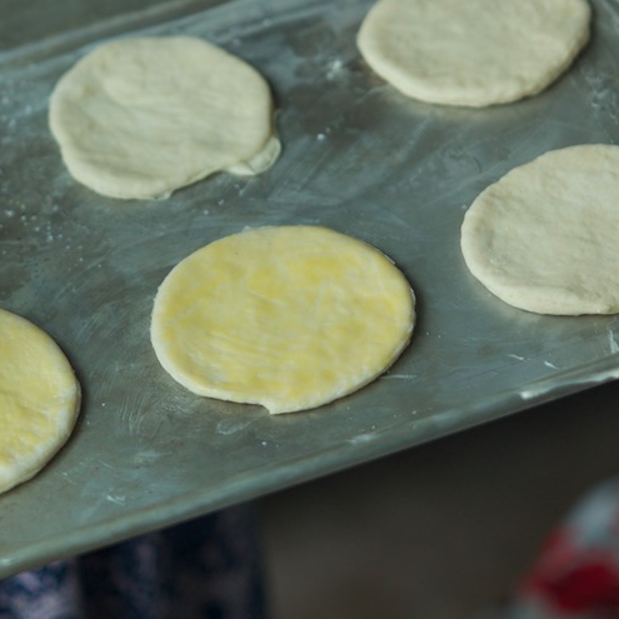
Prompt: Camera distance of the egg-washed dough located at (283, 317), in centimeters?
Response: 72.1cm

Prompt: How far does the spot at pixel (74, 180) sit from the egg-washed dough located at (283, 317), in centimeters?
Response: 10.9cm

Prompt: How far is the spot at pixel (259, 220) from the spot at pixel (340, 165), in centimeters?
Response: 4.2cm

